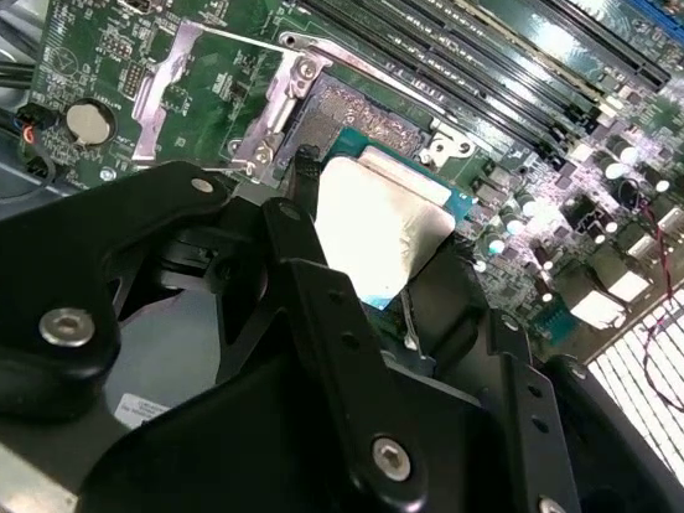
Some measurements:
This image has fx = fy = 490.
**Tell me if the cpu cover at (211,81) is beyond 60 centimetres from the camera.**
No

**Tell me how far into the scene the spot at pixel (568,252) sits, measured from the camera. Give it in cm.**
Roughly 26.5 centimetres

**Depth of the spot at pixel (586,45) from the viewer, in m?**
Roughly 0.205 metres

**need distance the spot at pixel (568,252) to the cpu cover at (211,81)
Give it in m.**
Roughly 0.201 metres

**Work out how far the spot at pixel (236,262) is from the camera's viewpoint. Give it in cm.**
Roughly 10.5 centimetres

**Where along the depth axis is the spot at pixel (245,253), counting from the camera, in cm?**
Roughly 10.4 centimetres

